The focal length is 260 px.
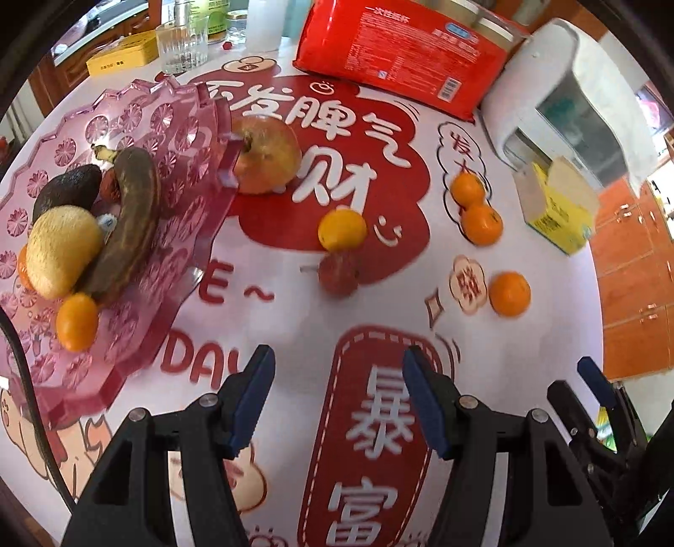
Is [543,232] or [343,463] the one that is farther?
[543,232]

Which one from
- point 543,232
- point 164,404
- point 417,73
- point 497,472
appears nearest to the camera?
point 164,404

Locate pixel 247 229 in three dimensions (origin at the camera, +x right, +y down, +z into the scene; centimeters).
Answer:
(-6.7, -4.2, 18.7)

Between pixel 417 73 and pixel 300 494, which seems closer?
pixel 300 494

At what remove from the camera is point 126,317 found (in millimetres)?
120

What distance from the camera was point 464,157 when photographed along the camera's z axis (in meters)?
0.289

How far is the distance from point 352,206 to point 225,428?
0.632 ft

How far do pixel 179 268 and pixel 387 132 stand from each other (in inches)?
10.51

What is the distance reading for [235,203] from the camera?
190mm

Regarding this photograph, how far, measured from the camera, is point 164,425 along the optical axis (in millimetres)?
64

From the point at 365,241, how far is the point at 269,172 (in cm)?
9.3

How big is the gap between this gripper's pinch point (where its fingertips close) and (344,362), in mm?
49

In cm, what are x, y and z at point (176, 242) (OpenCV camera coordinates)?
(-9.7, -2.6, 13.4)

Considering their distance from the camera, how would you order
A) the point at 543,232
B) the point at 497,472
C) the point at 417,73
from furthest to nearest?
the point at 543,232 → the point at 417,73 → the point at 497,472

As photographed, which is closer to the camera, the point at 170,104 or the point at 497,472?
the point at 170,104

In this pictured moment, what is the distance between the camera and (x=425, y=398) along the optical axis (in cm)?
8.6

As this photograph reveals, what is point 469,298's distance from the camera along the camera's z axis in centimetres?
21.9

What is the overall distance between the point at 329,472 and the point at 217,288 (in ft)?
0.503

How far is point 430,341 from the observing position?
19.6 centimetres

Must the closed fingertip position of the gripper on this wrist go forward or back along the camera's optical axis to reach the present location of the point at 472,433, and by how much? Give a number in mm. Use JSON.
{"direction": "back", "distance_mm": 72}

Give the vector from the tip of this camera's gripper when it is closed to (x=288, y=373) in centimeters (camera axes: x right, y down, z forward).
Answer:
(-3.1, 2.4, 3.4)

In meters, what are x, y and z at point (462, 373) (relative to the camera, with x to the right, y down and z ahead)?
(0.110, 0.076, 0.195)

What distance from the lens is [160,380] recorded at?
0.140 m

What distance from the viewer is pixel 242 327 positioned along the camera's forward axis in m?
0.166

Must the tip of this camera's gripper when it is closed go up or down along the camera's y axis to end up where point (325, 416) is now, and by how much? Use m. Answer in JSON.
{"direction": "down", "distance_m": 0.055}

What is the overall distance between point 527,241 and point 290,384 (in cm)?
33.2

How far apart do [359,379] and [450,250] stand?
146 mm
